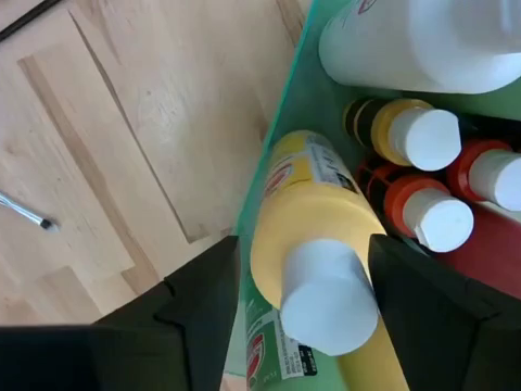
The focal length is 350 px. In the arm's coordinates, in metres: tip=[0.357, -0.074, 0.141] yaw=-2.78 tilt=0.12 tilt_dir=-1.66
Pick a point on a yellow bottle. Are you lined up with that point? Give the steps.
Yellow bottle: at (318, 223)
Going straight down, the gripper lands at: (314, 252)
Gap right in the image ≈ 0.002 m
Gap up in the image ≈ 0.007 m
Image right, in the arm's axes = (cos(yaw), sin(yaw)) = (cos(-2.78), sin(-2.78)) = (-0.935, -0.354)
Image up, in the arm's axes = (-sin(yaw), cos(yaw)) = (0.354, -0.935)
Move = gap right × image right + gap up × image up = 0.002 × (-0.935, -0.354) + 0.007 × (0.354, -0.935) = (0.001, -0.007) m
Goal = tip + move = (0.357, -0.074) + (0.001, -0.007) = (0.358, -0.081) m
Length of the move = √(0.001² + (-0.007)²) = 0.007 m
Lined up (within 0.02 m)? 0.007 < 0.02, so yes
